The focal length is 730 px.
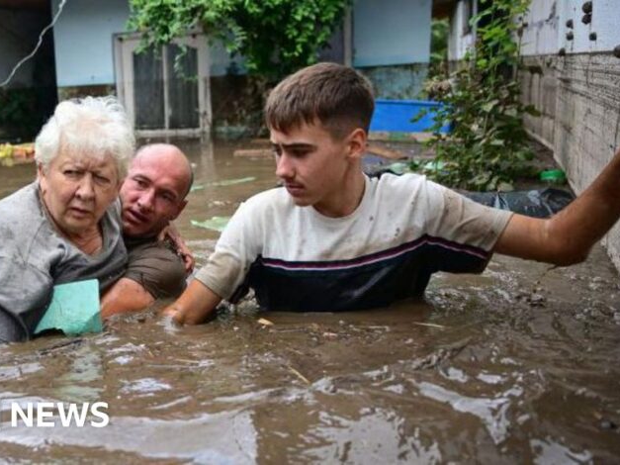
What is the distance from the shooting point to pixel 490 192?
214 inches

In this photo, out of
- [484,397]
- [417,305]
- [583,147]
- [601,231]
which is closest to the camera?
[484,397]

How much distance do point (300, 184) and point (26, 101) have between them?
16052 millimetres

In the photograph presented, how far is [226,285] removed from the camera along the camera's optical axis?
2.98 meters

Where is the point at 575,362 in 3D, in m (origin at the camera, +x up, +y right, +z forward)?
(-0.43, 0.87, 2.46)

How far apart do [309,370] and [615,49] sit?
216cm

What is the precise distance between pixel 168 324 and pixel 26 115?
51.3 ft

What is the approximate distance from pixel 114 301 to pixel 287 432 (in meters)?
1.50

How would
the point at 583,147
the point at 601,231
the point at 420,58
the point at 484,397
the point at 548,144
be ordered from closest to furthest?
the point at 484,397 → the point at 601,231 → the point at 583,147 → the point at 548,144 → the point at 420,58

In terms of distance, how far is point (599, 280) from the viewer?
3.56 m

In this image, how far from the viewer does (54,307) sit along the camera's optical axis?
3.03 metres

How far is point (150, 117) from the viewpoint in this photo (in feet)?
53.7

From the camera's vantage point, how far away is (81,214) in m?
3.06

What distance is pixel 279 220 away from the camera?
9.74 ft

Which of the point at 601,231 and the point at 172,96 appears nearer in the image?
the point at 601,231

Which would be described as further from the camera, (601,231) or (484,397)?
(601,231)

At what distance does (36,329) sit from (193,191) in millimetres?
5173

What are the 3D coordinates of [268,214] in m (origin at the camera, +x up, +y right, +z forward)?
(0.07, -0.17, 2.97)

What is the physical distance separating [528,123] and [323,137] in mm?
8643

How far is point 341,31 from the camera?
48.9ft

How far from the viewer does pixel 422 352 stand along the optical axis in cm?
261

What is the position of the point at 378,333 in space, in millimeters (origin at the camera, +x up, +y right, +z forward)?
(-389, 262, 2832)
